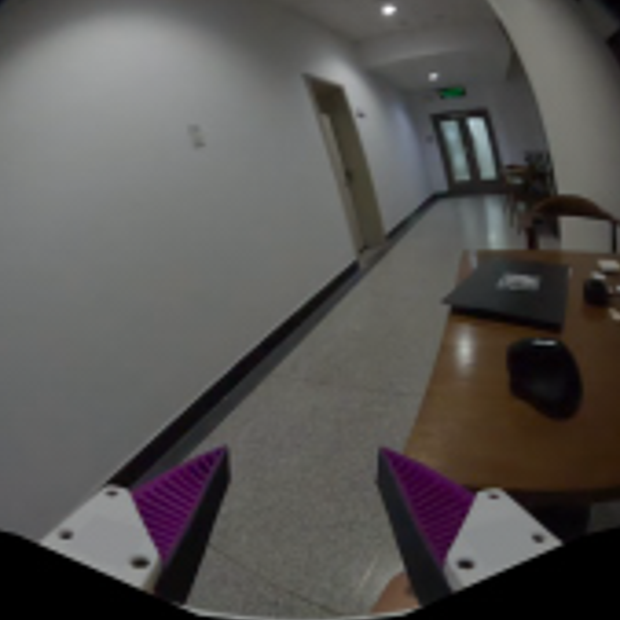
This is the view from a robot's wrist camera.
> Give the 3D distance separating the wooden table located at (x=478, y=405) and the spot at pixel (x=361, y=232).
Roughly 3730 mm
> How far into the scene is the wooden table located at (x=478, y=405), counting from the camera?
Roughly 317 mm
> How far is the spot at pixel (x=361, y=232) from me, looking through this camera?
Roughly 3866 mm
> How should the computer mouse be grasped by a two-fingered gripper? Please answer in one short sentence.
Grip it gently by its two long sides and lift it straight up.
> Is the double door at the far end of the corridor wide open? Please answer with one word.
No
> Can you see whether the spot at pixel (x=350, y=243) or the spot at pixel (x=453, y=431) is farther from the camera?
The spot at pixel (x=350, y=243)
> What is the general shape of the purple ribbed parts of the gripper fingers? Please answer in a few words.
Roughly triangular.
